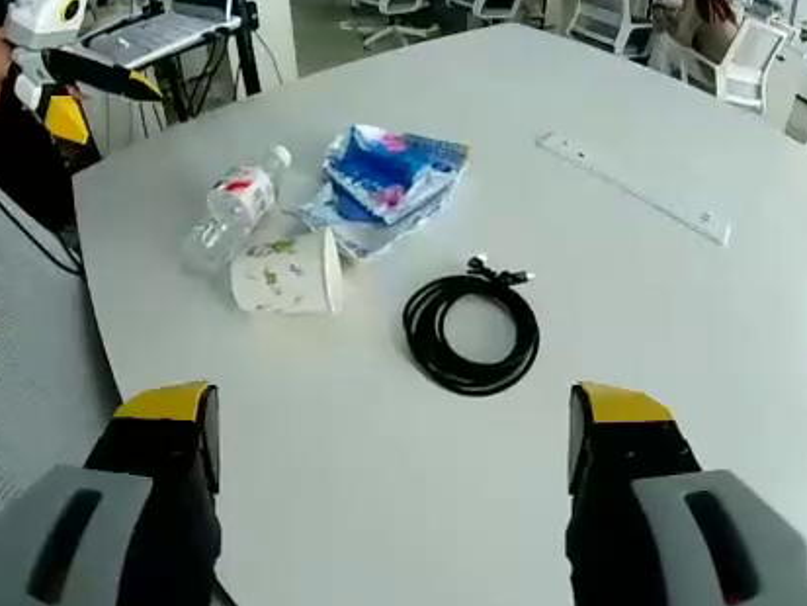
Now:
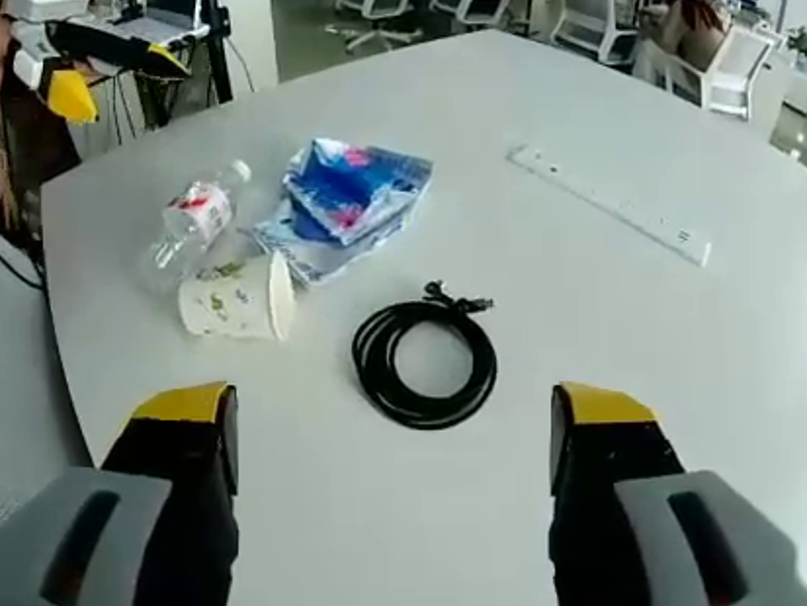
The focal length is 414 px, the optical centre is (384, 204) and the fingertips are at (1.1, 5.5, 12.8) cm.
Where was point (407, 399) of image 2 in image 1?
[457, 366]
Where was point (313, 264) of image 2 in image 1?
[359, 242]
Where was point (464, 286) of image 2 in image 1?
[504, 261]
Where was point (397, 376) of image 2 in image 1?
[447, 344]
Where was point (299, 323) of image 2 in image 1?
[349, 297]
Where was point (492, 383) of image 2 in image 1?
[535, 351]
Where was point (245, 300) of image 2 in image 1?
[299, 274]
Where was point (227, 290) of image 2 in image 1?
[280, 265]
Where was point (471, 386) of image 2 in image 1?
[516, 353]
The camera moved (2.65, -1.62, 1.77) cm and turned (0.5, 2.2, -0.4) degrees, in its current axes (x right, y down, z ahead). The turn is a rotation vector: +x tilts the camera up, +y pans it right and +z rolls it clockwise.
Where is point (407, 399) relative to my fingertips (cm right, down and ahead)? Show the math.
In image 1: (457, 366)
Lens distortion: too large to triangulate
Depth by eye ≈ 27.2 cm
Right of the camera ≈ 1.6 cm
Down from the camera ≈ 14.0 cm
From the fingertips = (right, down, depth) - fingertips = (1.6, 14.0, 27.2) - (1.1, 5.5, 12.8) = (0.5, 8.5, 14.4) cm
If I closed now, would that point be between the fingertips? no
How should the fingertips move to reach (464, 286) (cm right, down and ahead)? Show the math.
In image 1: (504, 261)
Lens distortion: too large to triangulate
Depth by eye ≈ 36.8 cm
Right of the camera ≈ 7.3 cm
Down from the camera ≈ 7.5 cm
From the fingertips = (right, down, depth) - fingertips = (7.3, 7.5, 36.8) - (1.1, 5.5, 12.8) = (6.2, 2.0, 24.0) cm
If I closed now, would that point be between the fingertips? no
